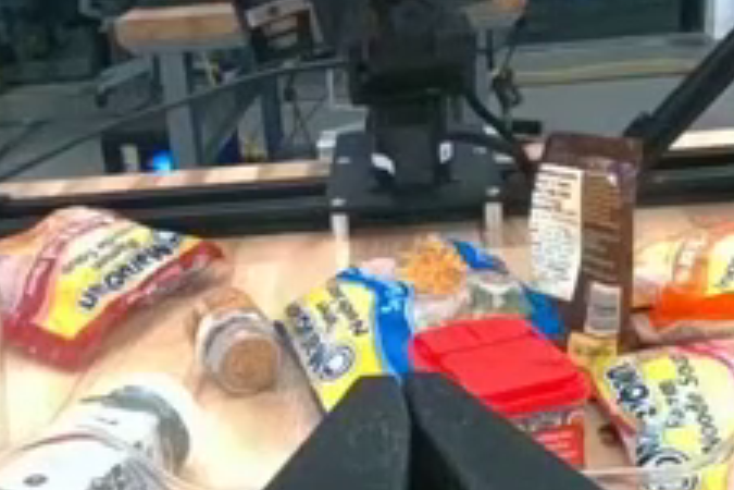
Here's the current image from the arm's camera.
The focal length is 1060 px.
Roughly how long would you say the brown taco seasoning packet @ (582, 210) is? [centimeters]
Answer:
around 10 cm
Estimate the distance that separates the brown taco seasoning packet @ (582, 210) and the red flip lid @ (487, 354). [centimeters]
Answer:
around 17 cm
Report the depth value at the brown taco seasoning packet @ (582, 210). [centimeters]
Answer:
around 54 cm
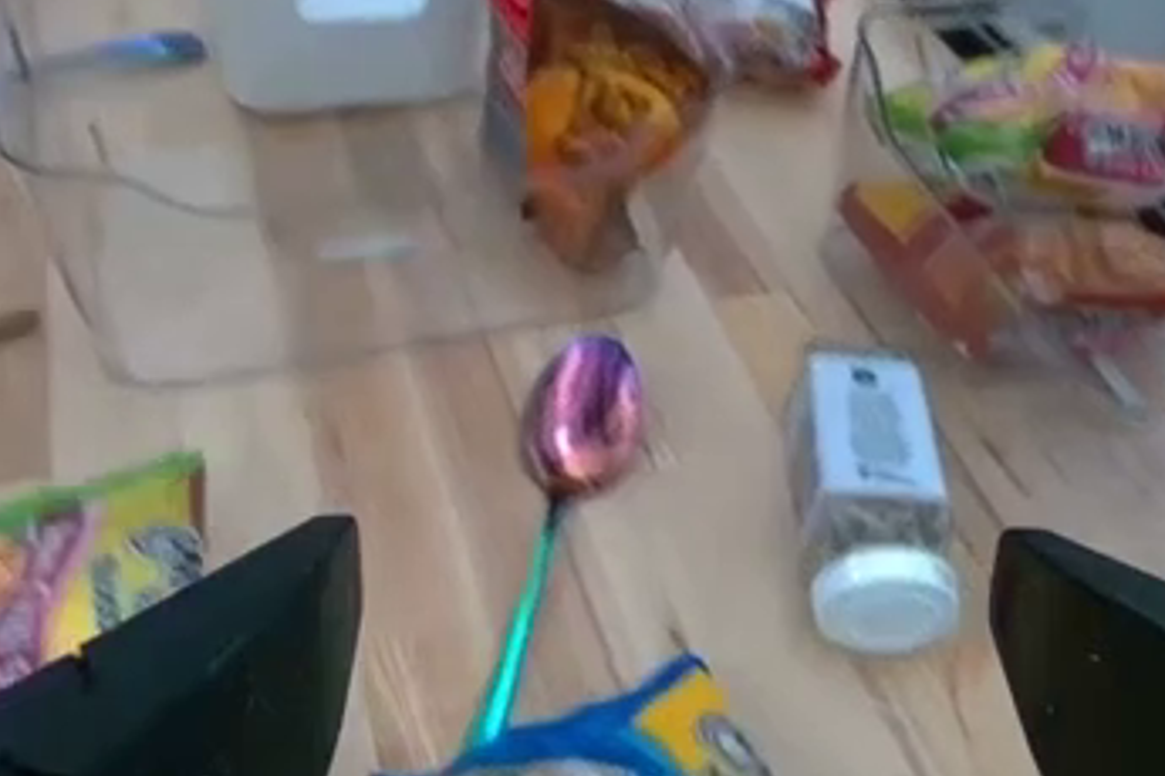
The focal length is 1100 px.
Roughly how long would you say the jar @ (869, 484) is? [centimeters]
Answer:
around 11 cm
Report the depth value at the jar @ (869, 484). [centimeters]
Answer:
around 36 cm
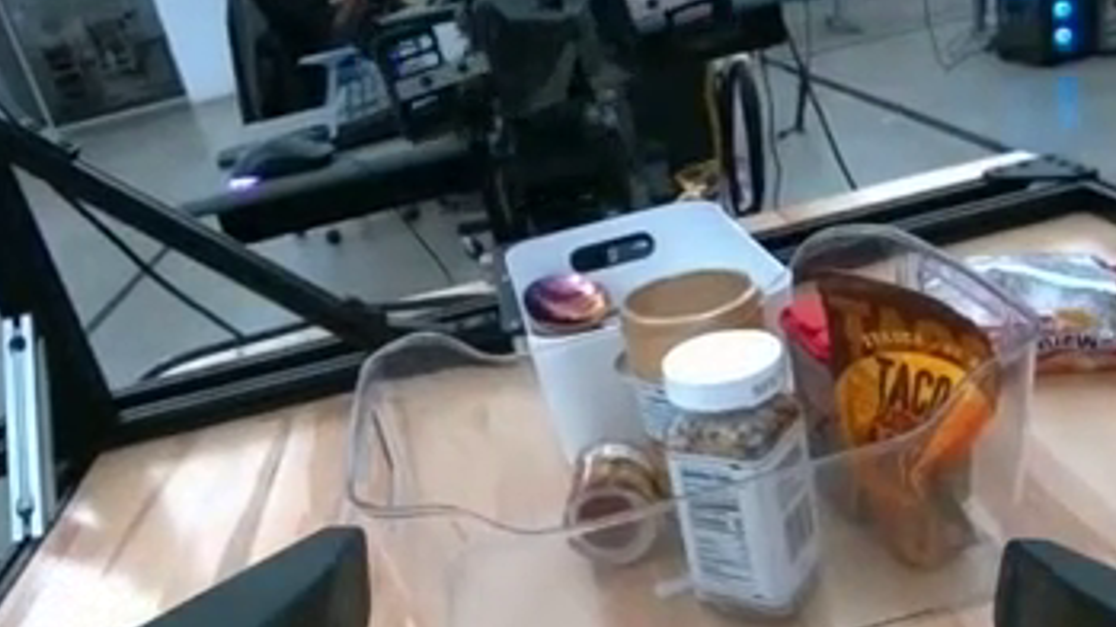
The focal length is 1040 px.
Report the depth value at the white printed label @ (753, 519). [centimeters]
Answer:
around 36 cm
